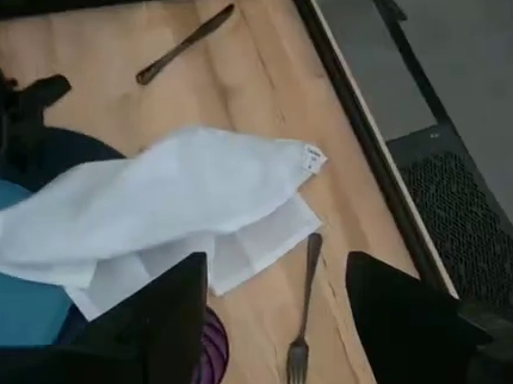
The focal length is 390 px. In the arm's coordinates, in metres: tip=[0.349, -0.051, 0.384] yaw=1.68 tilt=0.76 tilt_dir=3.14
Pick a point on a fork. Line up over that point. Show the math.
Fork: at (298, 353)
Spot straight below the gripper: (211, 338)
Gap right in the picture: about 0.108 m
Gap up in the picture: about -0.017 m
Picture right, in the arm's axes = (cos(yaw), sin(yaw)) = (cos(1.68), sin(1.68)) = (-0.109, 0.994)
Picture up, in the arm's axes = (-sin(yaw), cos(yaw)) = (-0.994, -0.109)
Move = gap right * picture right + gap up * picture up = 0.108 * (-0.109, 0.994) + (-0.017) * (-0.994, -0.109) = (0.005, 0.109) m
New position = tip + move = (0.349, -0.051) + (0.005, 0.109) = (0.354, 0.058) m
Distance to move = sqrt(0.005^2 + 0.109^2) = 0.109 m
Lined up to begin with (within 0.02 m)? 0.109 >= 0.02, so no
